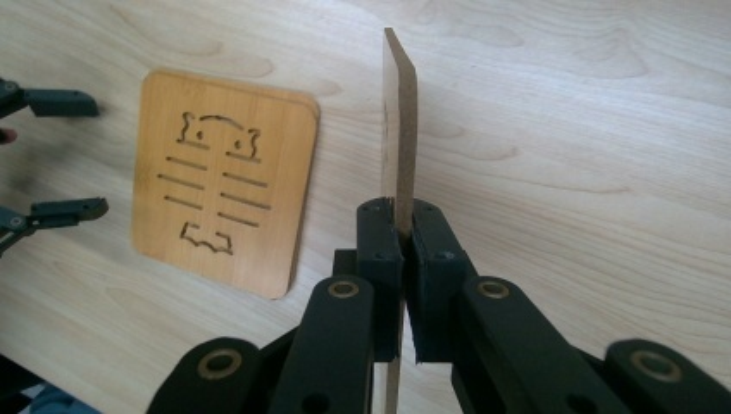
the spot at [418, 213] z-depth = 10.3 centimeters
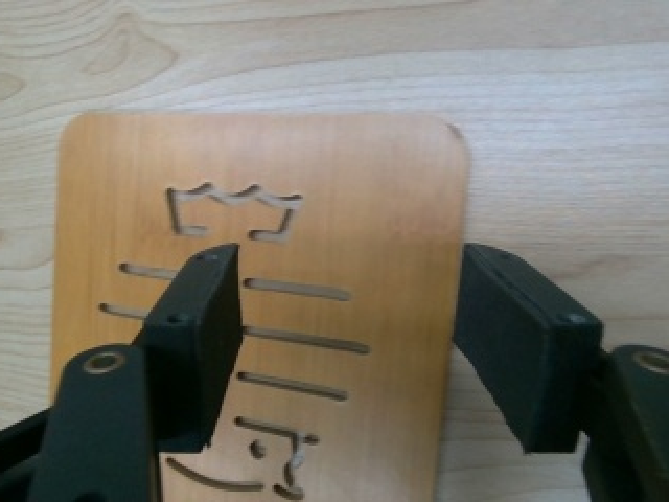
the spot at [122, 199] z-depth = 15.5 centimeters
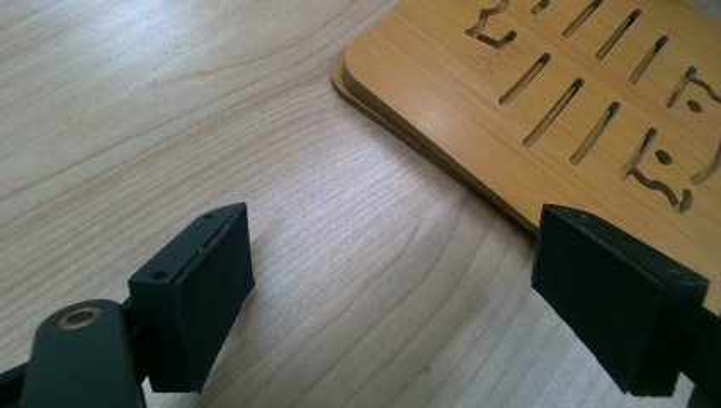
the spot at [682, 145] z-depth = 13.2 centimeters
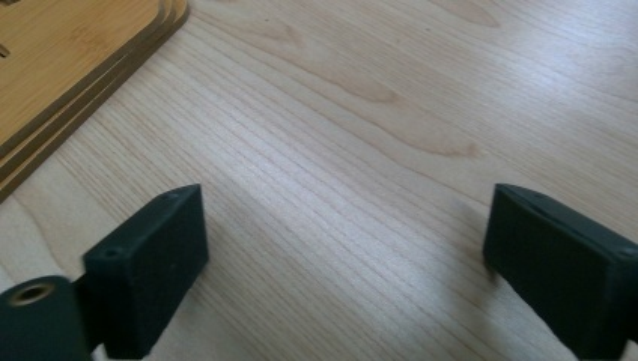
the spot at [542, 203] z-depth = 7.3 centimeters
